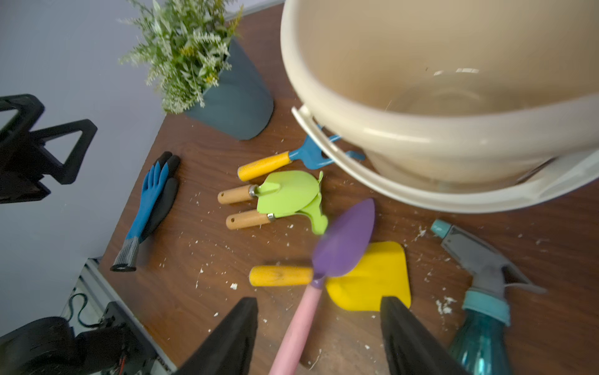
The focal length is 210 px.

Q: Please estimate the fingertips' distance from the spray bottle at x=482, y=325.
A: Close to 176 millimeters.
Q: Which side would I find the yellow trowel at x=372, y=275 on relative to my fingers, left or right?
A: That's right.
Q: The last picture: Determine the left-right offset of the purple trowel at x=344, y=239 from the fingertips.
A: Around 40 millimeters to the right.
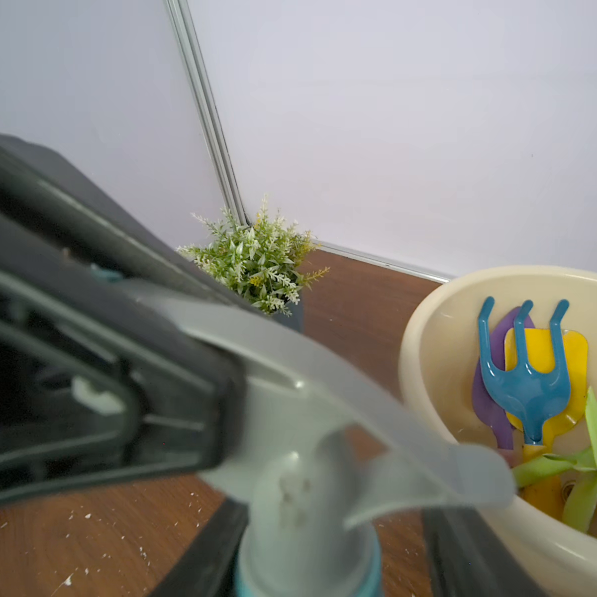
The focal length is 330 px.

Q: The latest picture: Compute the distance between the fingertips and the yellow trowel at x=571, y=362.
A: Around 277 millimeters to the yellow trowel at x=571, y=362.
